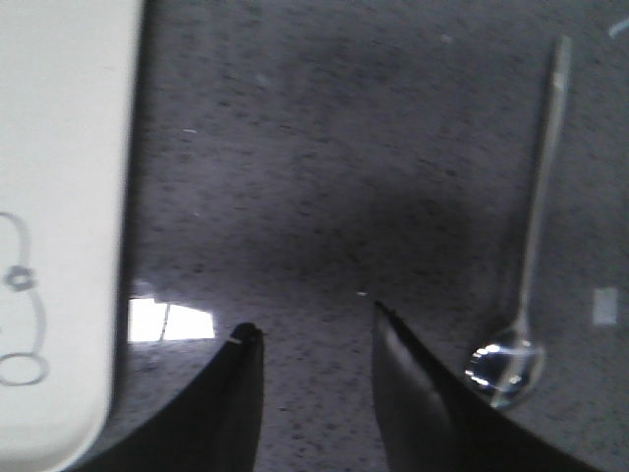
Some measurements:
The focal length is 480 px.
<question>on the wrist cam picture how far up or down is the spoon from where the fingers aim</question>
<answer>Moving 0.074 m down aligns it.</answer>
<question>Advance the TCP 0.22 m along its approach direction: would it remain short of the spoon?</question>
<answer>no</answer>
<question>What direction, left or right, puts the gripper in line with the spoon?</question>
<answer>Right!</answer>
